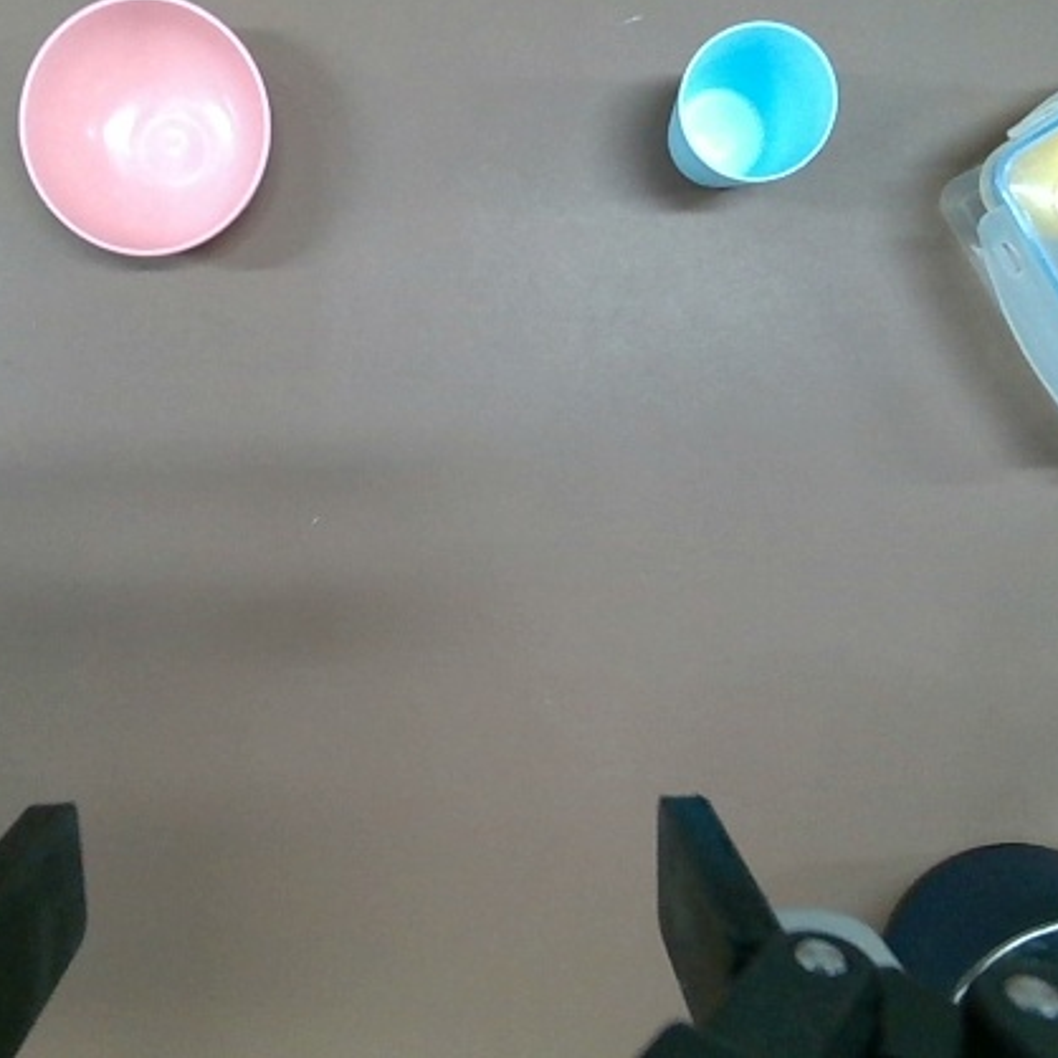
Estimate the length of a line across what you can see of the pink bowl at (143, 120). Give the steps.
True size ≈ 13.2 cm
Edge pixels: (21, 124), (269, 124)
Apparent size = 269 − 21 = 248 px
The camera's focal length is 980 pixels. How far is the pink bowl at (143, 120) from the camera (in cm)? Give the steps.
Depth = focal length × true size / apparent size = 980 × 13.2 / 248 = 52.2 cm
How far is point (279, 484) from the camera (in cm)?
58.2
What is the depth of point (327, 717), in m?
0.598
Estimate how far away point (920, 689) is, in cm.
58.1
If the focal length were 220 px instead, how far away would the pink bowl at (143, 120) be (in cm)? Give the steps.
Depth = focal length × true size / apparent size = 220 × 13.2 / 248 = 11.7 cm
